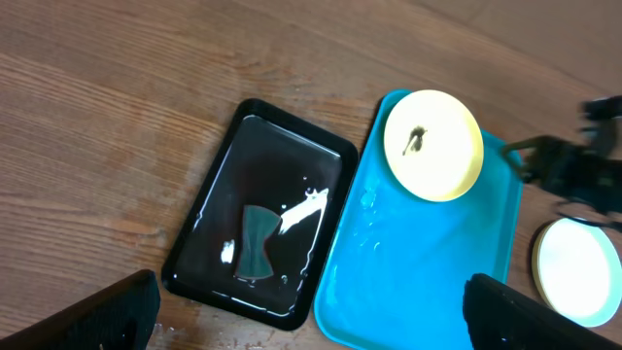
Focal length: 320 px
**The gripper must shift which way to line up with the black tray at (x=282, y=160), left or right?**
The answer is left.

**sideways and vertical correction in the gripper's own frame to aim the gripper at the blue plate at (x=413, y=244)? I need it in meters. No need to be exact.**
Move the gripper 0.16 m to the right and 0.24 m down.

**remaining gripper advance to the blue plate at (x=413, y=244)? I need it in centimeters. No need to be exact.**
33 cm or so.

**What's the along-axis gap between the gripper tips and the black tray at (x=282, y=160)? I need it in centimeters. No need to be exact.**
Around 36 cm forward.

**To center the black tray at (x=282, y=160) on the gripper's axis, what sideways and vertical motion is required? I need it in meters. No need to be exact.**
To center the black tray at (x=282, y=160) on the tool axis, the gripper moves 0.04 m to the left and 0.11 m down.

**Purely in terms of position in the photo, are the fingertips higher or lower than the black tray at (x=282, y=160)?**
The fingertips are lower in the photo.

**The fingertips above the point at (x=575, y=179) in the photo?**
No.

